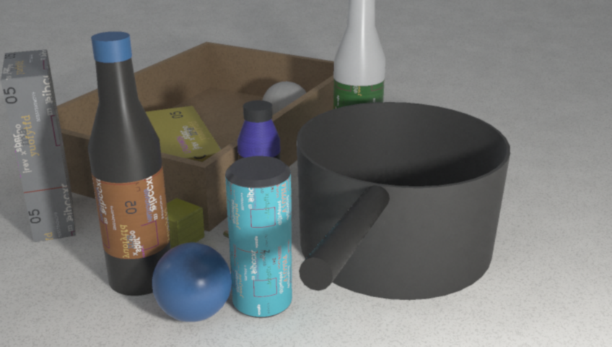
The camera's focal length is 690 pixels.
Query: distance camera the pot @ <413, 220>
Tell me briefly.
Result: Its depth is about 58.3 cm.
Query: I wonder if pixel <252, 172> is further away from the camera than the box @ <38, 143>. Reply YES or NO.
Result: NO
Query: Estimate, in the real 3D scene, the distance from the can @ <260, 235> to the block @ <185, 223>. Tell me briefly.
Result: Somewhere around 15.2 cm.
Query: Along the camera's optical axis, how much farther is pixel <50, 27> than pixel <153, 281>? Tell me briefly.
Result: By about 89.3 cm.
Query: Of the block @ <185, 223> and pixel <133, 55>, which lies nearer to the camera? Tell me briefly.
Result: The block @ <185, 223> is nearer the lens.
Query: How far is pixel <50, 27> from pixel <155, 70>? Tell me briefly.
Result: The distance is about 60.4 cm.
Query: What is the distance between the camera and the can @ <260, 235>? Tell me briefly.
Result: Looks like 55.7 cm.
